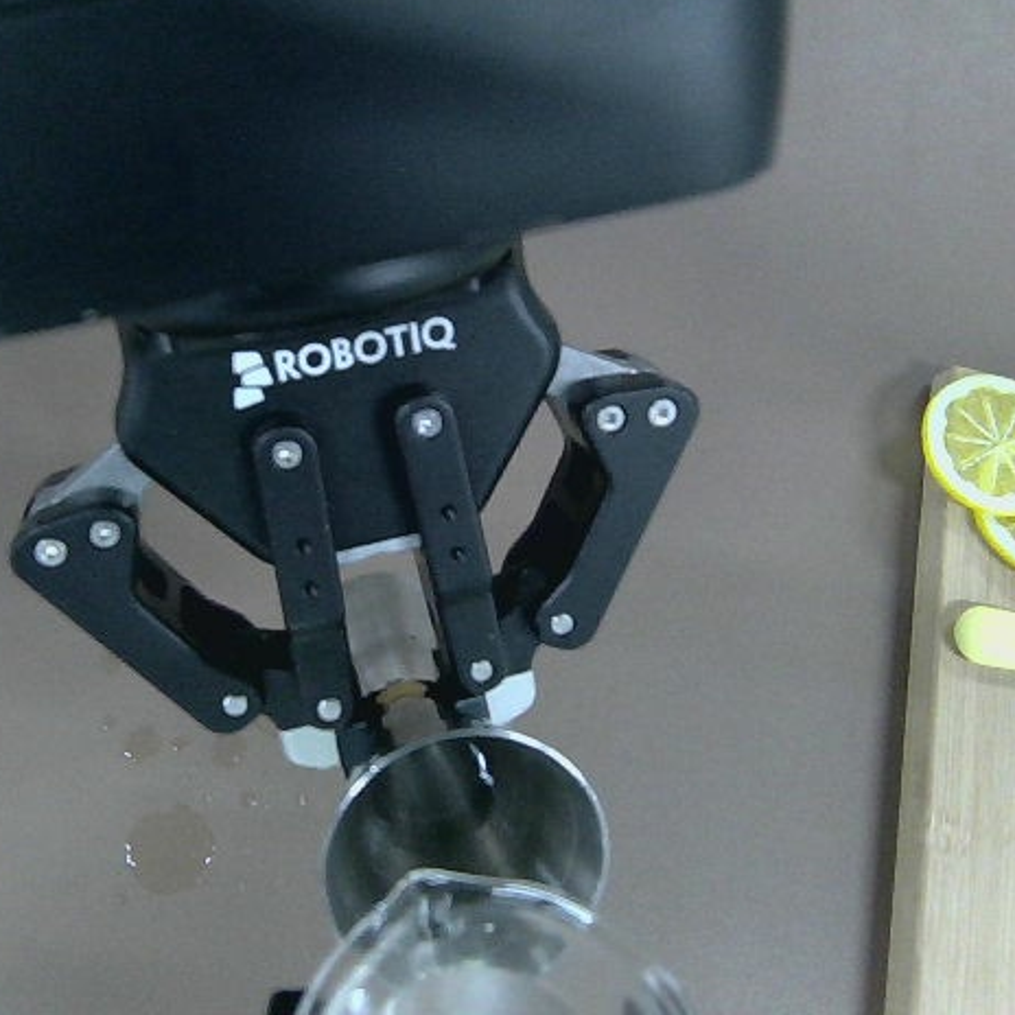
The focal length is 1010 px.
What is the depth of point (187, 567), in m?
0.377
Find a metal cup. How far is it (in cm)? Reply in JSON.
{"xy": [482, 801], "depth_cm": 20.2}
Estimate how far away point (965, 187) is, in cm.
45.2
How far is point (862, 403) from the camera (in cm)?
42.3
